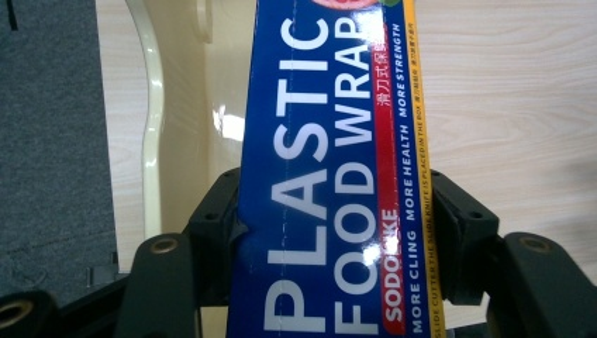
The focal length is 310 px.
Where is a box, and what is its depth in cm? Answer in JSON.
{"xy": [337, 271], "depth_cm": 7.8}
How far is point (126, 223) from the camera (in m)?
0.33
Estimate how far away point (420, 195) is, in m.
0.09
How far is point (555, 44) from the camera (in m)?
0.41
